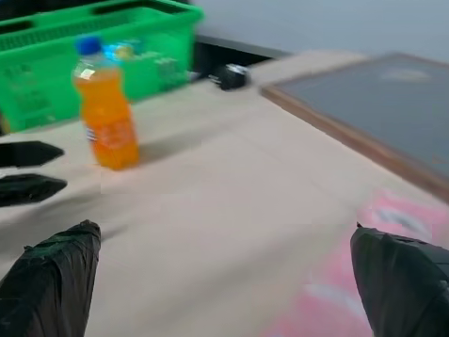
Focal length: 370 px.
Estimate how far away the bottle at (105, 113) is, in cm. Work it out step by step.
Actual size ≈ 15.4 cm
Opposite edges: (87, 37), (119, 169)
Apparent size = √((119 − 87)² + (169 − 37)²) = 136 px
Depth = focal length × actual size / apparent size = 370 × 15.4 / 136 = 41.9 cm
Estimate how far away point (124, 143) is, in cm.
45.6
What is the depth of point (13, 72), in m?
0.57
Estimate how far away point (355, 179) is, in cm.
38.7
